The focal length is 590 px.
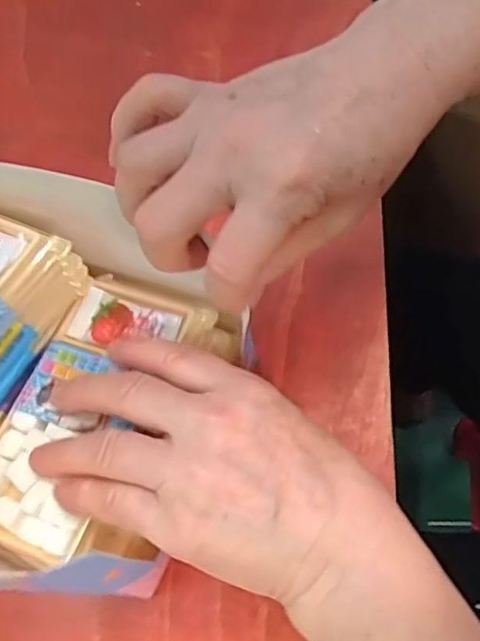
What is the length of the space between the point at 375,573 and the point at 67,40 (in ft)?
1.536

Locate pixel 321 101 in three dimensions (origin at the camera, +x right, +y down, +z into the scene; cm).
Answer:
(3.2, -8.6, 22.3)

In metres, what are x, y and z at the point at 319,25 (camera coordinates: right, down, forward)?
(0.068, -0.253, 0.482)

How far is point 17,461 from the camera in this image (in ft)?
1.022

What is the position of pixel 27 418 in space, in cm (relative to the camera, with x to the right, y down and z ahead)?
(-10.1, 4.6, 31.7)

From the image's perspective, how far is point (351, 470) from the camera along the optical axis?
261mm

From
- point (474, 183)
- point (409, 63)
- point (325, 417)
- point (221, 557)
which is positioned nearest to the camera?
point (409, 63)

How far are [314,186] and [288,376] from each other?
0.187 m

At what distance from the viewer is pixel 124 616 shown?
0.352 m

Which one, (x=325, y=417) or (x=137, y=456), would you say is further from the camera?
(x=325, y=417)

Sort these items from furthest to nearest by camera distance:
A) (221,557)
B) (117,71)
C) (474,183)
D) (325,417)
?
(474,183)
(117,71)
(325,417)
(221,557)

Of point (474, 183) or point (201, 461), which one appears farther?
point (474, 183)

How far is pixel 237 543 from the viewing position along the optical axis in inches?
9.65

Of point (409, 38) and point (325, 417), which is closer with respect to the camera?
point (409, 38)

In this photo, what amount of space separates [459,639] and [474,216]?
0.503m

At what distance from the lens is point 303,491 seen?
0.250 meters

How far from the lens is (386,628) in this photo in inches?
9.29

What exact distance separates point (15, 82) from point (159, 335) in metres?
0.300

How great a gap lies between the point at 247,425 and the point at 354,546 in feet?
0.212

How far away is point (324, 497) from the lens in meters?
0.251

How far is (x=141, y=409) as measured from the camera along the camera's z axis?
27.0 centimetres

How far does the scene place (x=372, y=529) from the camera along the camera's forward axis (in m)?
0.250
